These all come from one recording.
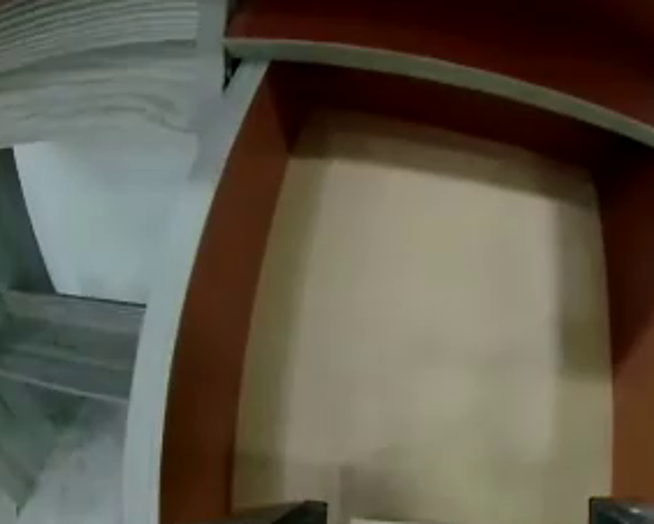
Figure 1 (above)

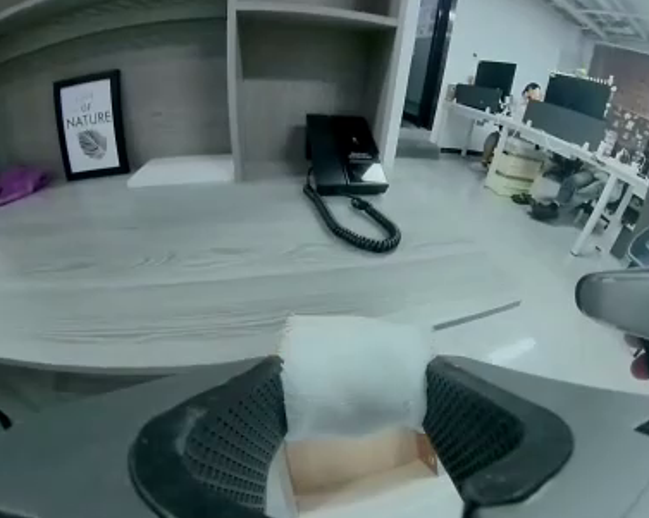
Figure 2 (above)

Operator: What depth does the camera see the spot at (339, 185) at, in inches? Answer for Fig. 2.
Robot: roughly 14.9 in
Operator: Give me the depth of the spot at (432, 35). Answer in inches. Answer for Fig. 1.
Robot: roughly 4.5 in
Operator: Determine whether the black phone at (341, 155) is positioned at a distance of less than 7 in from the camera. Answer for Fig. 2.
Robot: no
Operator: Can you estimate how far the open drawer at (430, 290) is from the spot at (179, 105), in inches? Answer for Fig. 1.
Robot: roughly 5.0 in
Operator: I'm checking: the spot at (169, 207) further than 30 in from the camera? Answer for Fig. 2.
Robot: no
